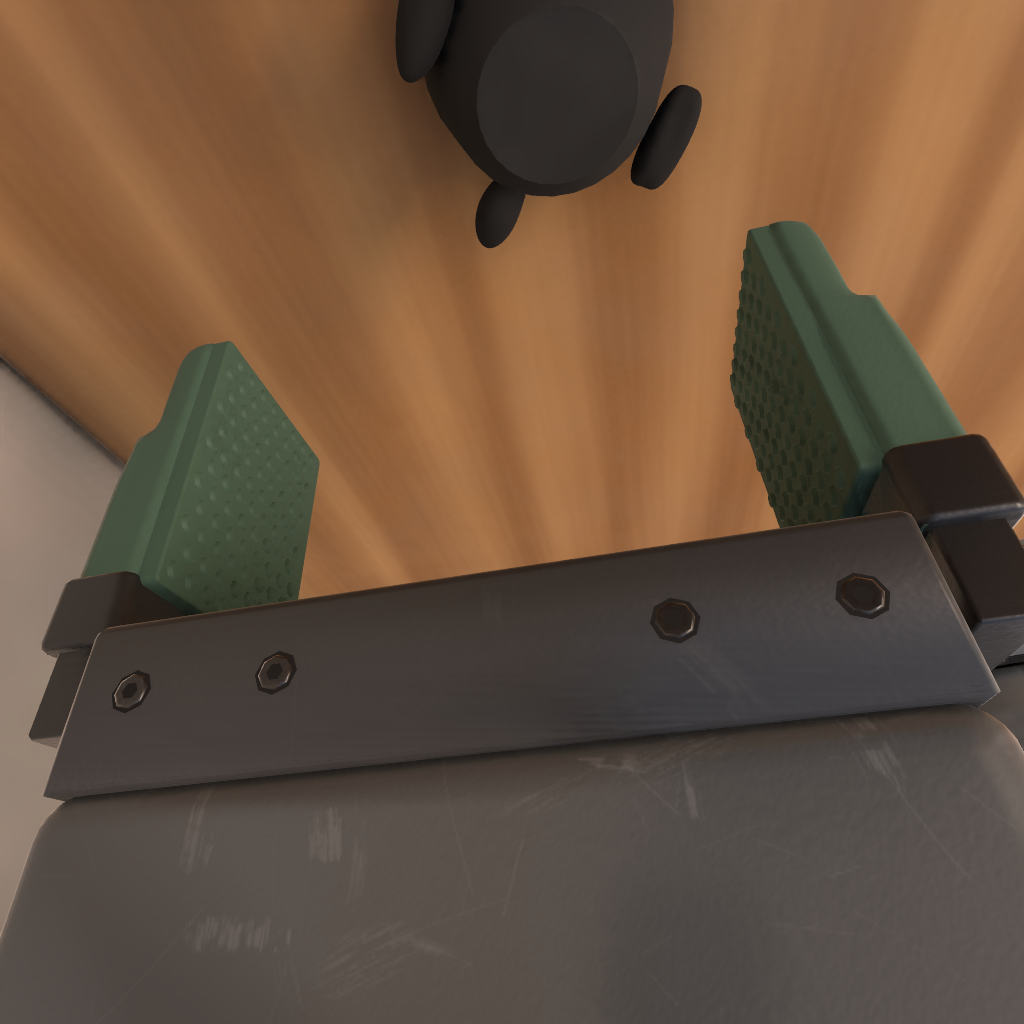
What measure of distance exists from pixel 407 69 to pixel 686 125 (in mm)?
59

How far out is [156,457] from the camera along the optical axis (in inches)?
4.05

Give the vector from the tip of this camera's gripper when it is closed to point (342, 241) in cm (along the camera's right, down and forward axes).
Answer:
(-4.7, -5.0, 5.7)

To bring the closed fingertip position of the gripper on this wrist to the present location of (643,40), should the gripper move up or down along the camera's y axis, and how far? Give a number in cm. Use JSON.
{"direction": "up", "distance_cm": 5.9}

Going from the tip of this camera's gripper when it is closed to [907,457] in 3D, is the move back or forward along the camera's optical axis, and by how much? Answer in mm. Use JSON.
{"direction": "back", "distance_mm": 54}

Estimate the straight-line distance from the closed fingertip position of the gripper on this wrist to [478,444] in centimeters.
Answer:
13.5

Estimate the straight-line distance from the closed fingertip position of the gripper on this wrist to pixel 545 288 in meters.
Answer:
0.09

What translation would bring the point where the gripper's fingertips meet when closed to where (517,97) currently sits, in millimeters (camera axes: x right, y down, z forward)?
(4, -51, -4)

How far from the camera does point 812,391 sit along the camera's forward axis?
87 millimetres

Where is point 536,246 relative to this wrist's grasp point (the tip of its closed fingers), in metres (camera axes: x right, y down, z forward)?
(0.010, -0.050, 0.062)

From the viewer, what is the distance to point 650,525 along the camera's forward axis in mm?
321

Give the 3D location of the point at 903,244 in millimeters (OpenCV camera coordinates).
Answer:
(122, -83, 195)

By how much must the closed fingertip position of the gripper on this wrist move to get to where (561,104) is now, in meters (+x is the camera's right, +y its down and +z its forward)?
(0.013, -0.051, -0.003)

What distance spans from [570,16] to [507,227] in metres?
0.04

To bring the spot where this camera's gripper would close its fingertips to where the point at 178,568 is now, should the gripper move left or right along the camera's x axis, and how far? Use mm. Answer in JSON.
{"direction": "left", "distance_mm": 47}

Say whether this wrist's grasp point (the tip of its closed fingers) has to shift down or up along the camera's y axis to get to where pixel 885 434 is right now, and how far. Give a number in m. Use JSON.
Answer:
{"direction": "down", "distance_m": 0.021}

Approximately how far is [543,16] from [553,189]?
0.03 m

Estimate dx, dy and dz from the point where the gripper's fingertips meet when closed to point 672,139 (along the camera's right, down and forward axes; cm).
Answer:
(3.8, -5.0, 0.8)

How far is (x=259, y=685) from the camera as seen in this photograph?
0.07 m

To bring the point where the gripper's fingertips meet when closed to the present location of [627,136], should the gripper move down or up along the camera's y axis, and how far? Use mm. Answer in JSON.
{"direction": "up", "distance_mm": 48}
